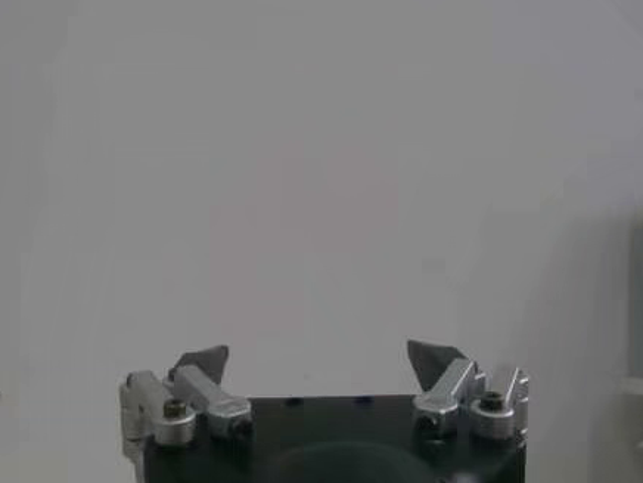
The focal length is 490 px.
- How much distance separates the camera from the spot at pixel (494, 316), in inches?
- The depth is 25.7 in.
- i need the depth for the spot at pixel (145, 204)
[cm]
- I'd say 58.4 cm.
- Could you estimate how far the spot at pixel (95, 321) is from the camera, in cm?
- Looks like 55.6 cm.
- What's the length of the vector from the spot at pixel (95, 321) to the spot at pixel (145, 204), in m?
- Approximately 0.149 m.
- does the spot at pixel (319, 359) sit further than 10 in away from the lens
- yes
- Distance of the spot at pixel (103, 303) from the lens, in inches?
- 22.1 in or so.
